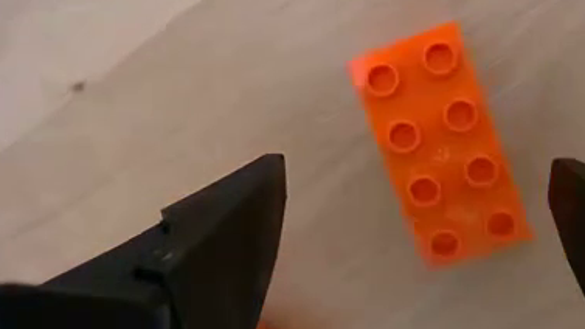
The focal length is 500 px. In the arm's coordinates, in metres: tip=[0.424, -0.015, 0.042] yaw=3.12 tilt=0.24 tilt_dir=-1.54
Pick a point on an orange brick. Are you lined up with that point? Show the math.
Orange brick: at (439, 143)
Spot straight below the gripper: (408, 156)
Offset right in the image ≈ 0.009 m
Offset up in the image ≈ 0.003 m
Image right, in the arm's axes = (cos(yaw), sin(yaw)) = (cos(3.12), sin(3.12)) = (-1.000, 0.022)
Image up, in the arm's axes = (-sin(yaw), cos(yaw)) = (-0.022, -1.000)
Move = offset right × image right + offset up × image up = 0.009 × (-1.000, 0.022) + 0.003 × (-0.022, -1.000) = (-0.009, -0.003) m
Target = tip + move = (0.424, -0.015) + (-0.009, -0.003) = (0.415, -0.018) m
Length of the move = √((-0.009)² + (-0.003)²) = 0.009 m
Lined up (within 0.02 m)? 0.009 < 0.02, so yes
